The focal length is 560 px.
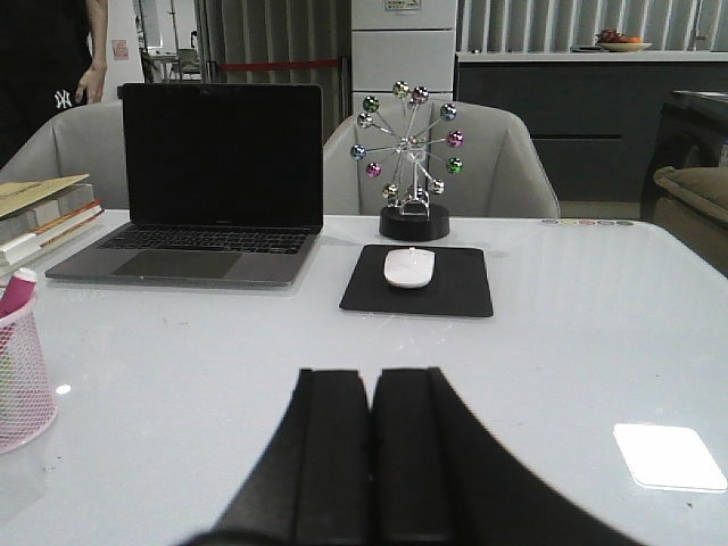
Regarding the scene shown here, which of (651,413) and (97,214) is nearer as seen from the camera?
(651,413)

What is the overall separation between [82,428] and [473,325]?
360mm

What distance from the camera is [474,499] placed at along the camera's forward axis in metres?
0.08

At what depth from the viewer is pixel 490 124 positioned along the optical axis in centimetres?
103.0

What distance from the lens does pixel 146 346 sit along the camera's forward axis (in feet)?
1.75

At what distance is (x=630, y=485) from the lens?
0.37 m

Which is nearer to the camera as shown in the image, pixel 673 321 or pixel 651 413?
pixel 651 413

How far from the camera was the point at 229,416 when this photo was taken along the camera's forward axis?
43.5 cm

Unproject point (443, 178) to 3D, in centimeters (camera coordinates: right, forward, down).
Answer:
(15.5, 104.7, -15.3)

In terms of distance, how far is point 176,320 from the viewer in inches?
22.96

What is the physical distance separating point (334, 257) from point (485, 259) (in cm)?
19.8

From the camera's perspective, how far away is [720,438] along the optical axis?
1.336ft

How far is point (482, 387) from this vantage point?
1.542 feet

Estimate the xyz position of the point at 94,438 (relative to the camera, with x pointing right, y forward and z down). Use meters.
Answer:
(-0.194, 0.413, 0.131)

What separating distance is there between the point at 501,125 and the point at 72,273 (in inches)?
29.32

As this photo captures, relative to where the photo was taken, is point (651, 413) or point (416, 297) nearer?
point (651, 413)

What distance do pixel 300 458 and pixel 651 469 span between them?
37.4 centimetres

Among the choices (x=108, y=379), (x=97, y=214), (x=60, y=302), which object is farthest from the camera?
(x=97, y=214)

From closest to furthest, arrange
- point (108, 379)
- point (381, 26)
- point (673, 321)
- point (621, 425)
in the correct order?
1. point (621, 425)
2. point (108, 379)
3. point (673, 321)
4. point (381, 26)

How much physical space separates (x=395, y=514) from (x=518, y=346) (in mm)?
477

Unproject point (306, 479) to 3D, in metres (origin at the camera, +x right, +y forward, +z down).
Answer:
(-0.008, 0.082, 0.032)

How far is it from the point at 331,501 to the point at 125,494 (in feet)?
1.12

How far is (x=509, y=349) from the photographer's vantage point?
20.73 inches
